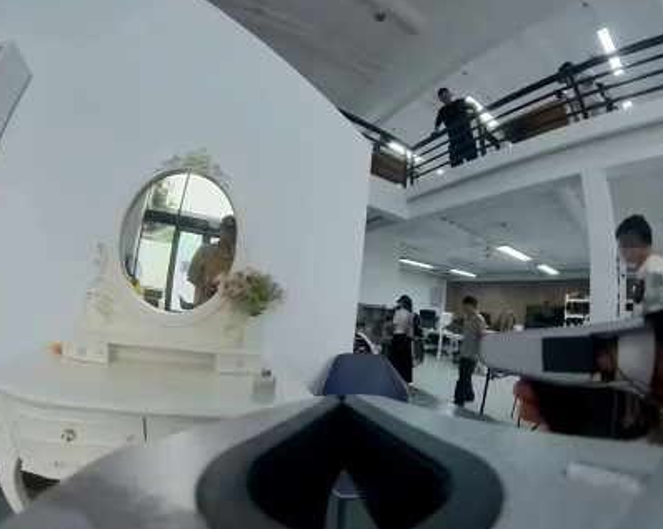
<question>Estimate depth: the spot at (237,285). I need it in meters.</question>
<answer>Around 0.853 m.</answer>
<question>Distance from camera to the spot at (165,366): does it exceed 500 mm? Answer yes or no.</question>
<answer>Yes.</answer>
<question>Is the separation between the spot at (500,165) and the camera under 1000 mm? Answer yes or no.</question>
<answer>No.</answer>
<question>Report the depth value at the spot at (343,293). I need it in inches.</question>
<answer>Around 49.1 in.</answer>
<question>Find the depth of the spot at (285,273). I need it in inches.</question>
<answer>Around 43.3 in.</answer>
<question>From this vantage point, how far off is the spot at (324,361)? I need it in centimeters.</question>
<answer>Around 117.1 cm.</answer>
